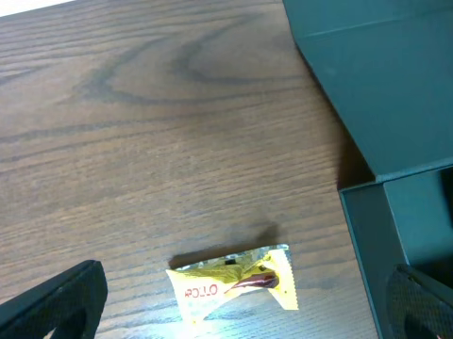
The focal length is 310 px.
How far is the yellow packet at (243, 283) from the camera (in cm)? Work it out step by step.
Real span ≈ 10.4 cm
Edge pixels: (176, 295), (292, 276)
Span in the image = sqrt((292 - 176)^2 + (295 - 276)^2) = 118 px
Depth = focal length * real span / span in the image = 310 * 10.4 / 118 = 27.3 cm
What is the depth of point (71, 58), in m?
0.309
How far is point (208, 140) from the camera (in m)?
0.304
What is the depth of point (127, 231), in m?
0.288
